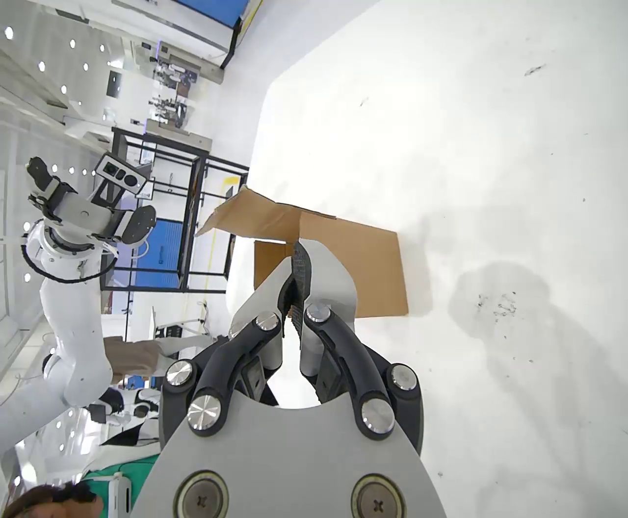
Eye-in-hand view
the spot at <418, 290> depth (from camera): 202mm
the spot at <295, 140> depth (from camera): 427mm
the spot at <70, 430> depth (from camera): 3404mm
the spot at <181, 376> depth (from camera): 66mm
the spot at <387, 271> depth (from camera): 206mm
